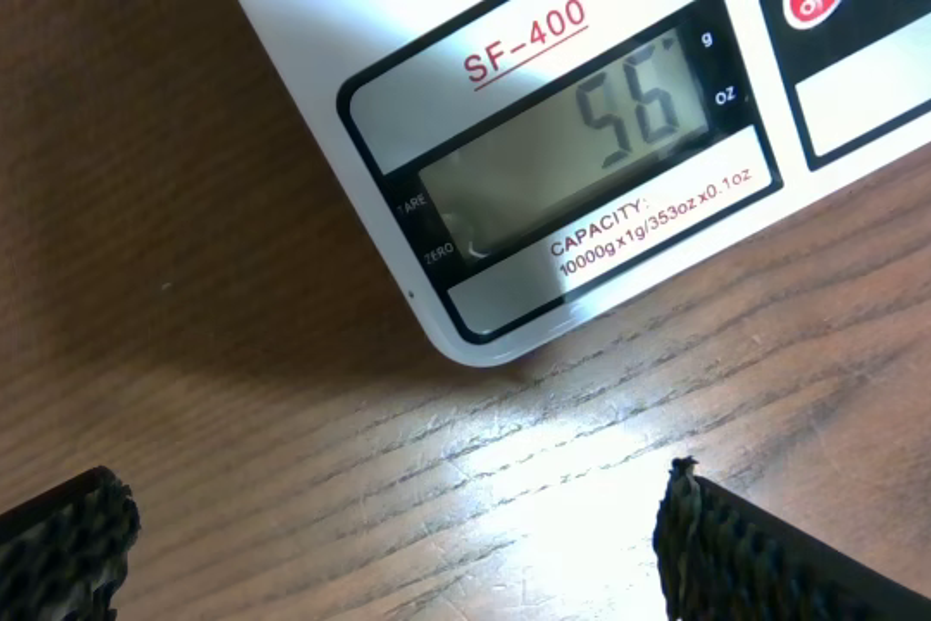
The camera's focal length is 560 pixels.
Prompt: tcp to the display at (587, 147) along the approach axis, how far
Use a full sentence.
Response: The forward distance from the fingertips along the gripper's pointing direction to the display at (587, 147) is 3.5 cm.

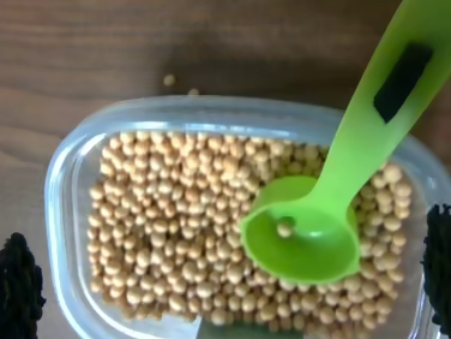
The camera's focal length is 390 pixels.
Prompt: tcp to the green scoop at (378, 137) along the approach axis, how far
Use a full sentence.
Response: The forward distance from the fingertips along the gripper's pointing direction to the green scoop at (378, 137) is 4.5 cm.

